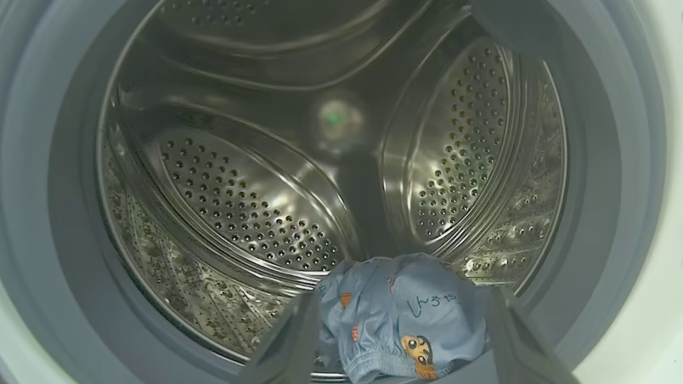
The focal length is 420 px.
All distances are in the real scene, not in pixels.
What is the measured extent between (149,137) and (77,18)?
32.3cm

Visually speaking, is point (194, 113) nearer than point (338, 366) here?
No

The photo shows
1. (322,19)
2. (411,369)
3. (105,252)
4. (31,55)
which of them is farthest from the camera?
(322,19)

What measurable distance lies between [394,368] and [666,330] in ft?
0.622

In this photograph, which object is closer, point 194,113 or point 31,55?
point 31,55

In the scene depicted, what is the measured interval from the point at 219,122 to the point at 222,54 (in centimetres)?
7.1

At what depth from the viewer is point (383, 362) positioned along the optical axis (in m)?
0.303

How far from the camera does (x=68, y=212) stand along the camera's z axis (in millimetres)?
195

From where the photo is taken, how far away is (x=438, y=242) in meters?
0.578

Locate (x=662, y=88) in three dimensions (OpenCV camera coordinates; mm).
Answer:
(146, -49, 170)

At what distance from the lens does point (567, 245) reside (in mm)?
242

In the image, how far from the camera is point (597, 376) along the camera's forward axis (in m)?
0.238

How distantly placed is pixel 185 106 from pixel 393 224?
283 mm

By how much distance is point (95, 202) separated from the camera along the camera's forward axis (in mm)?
215

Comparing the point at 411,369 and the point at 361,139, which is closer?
the point at 411,369

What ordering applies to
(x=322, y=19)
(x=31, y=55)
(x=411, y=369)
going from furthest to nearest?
(x=322, y=19)
(x=411, y=369)
(x=31, y=55)

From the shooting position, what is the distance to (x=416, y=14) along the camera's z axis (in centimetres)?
45.7

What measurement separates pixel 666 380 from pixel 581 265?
106 mm

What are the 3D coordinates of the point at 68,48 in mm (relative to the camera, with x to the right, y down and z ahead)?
(-91, -48, 157)

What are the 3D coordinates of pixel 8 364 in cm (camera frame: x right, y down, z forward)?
(-15.5, 8.1, 20.8)

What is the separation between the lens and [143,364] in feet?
0.756

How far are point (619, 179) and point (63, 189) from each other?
0.829 feet

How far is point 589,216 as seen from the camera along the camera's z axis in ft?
0.721
